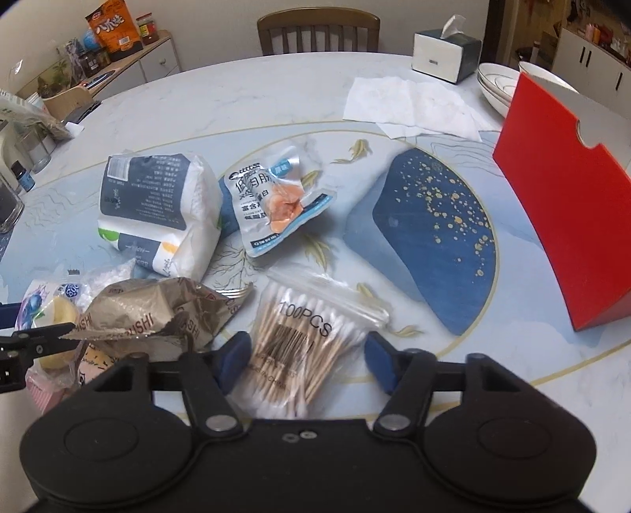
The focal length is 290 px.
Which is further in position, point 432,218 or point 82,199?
point 82,199

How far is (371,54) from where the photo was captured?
17.80 inches

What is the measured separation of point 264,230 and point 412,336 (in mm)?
123

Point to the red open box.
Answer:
[564, 205]

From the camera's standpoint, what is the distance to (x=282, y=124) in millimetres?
307

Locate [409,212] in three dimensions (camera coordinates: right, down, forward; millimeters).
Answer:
(80, -46, 223)

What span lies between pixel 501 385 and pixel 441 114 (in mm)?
347

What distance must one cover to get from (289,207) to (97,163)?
1.058 feet

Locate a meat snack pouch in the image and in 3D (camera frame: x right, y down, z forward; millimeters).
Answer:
(276,201), at (-25, -50, 212)

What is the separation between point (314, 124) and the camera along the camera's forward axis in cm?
30.2

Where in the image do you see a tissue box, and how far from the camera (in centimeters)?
(446, 53), 33.8 centimeters

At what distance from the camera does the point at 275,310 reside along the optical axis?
0.505 ft

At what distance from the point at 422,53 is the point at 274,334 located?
0.494 metres

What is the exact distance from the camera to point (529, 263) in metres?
0.190

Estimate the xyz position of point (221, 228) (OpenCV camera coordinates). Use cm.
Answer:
(-7.1, -3.3, 22.6)

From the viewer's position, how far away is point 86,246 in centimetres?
23.1

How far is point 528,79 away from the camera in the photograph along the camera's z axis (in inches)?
6.54

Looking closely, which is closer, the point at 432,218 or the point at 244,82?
the point at 432,218

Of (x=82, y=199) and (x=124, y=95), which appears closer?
(x=82, y=199)

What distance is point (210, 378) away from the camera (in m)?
0.075
